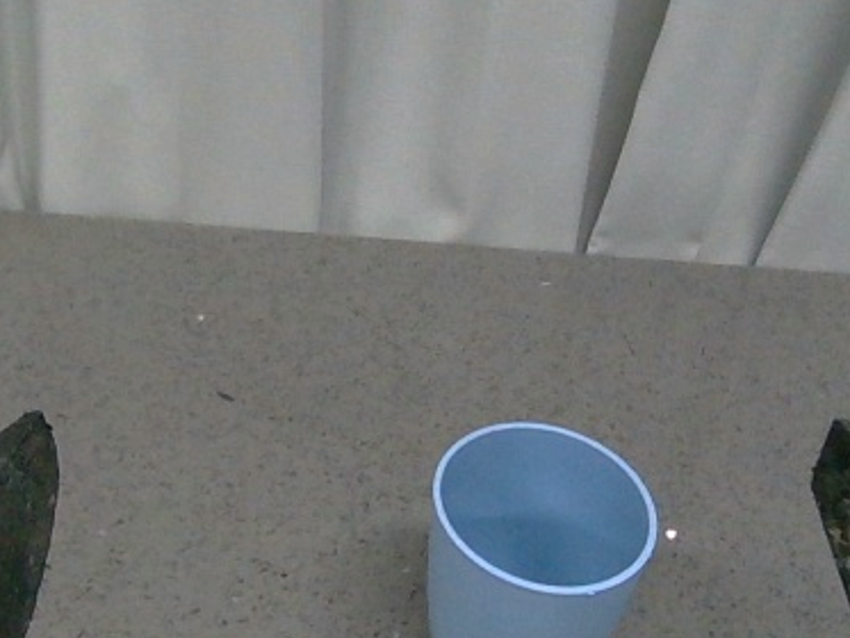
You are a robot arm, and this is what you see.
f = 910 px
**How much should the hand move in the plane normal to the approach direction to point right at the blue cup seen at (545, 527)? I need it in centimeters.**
Right 7.4cm / down 20.6cm

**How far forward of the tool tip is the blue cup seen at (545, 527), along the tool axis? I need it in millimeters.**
Around 196mm

